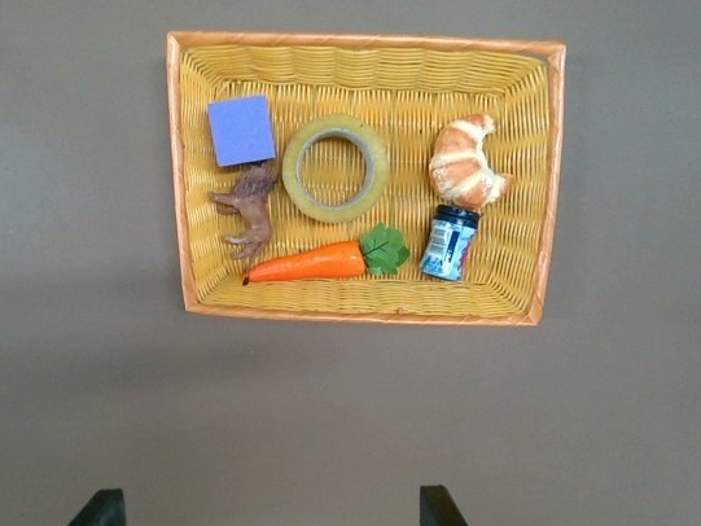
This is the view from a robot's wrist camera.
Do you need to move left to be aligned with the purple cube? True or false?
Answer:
true
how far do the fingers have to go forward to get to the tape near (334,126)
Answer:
39.0 cm
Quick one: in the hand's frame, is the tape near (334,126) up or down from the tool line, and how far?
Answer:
21.3 cm up
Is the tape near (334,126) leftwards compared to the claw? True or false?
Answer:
false
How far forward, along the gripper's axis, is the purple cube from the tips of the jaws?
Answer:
36.1 cm
